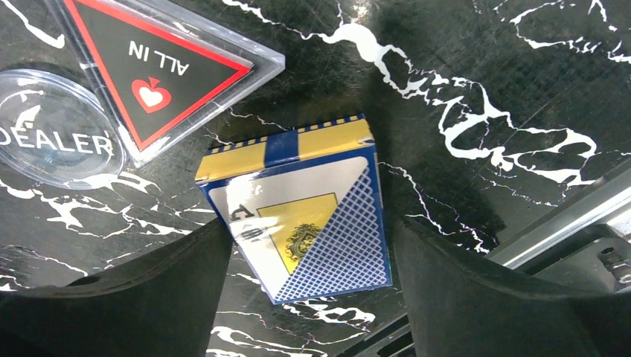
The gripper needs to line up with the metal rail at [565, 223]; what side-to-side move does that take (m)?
Should be 0.147 m to the right.
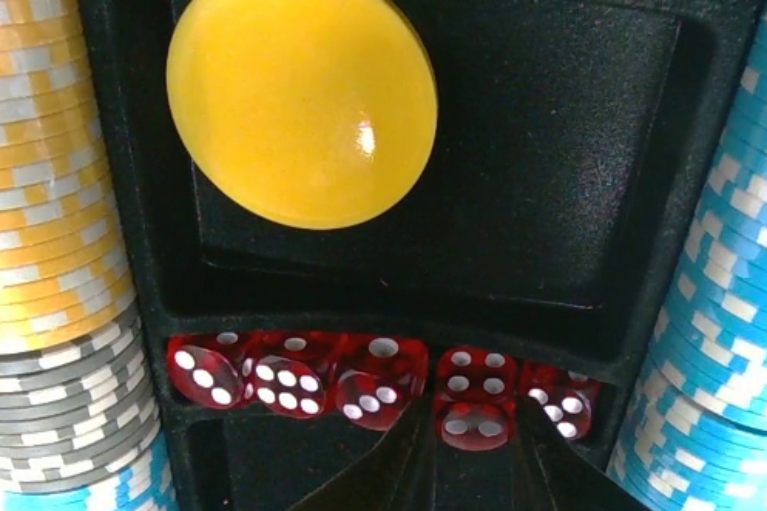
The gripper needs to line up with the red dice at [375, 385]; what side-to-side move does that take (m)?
Should be 0.015 m to the left.
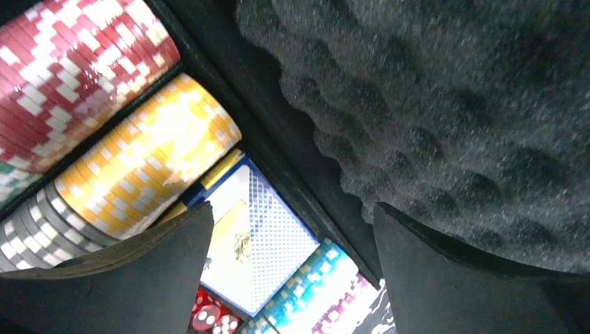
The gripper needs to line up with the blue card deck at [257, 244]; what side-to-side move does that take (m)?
Should be 0.014 m to the left.
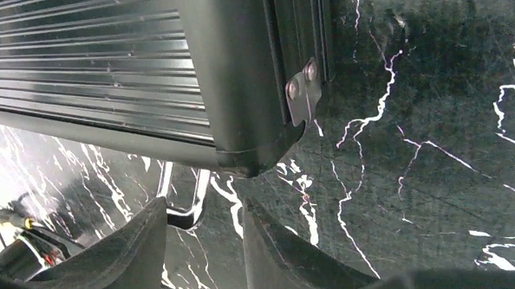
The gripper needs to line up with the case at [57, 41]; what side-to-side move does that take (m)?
Should be 0.043 m to the left.
